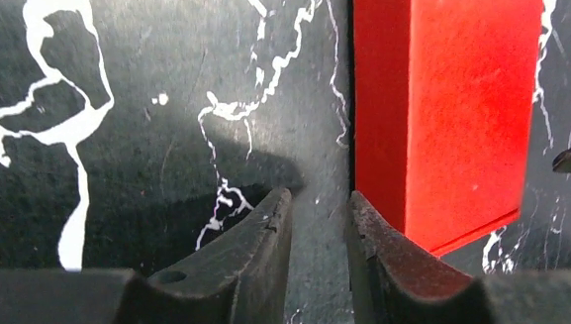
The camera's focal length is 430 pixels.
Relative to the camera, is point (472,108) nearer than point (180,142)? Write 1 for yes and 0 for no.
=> 0
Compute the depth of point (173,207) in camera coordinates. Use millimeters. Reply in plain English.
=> Estimated at 138 mm.
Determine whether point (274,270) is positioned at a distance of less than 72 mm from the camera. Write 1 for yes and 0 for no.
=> 0
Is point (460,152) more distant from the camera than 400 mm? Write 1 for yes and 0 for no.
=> 0
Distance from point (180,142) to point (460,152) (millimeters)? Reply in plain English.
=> Close to 104 mm.
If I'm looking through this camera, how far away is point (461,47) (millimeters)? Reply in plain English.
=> That's 148 mm.
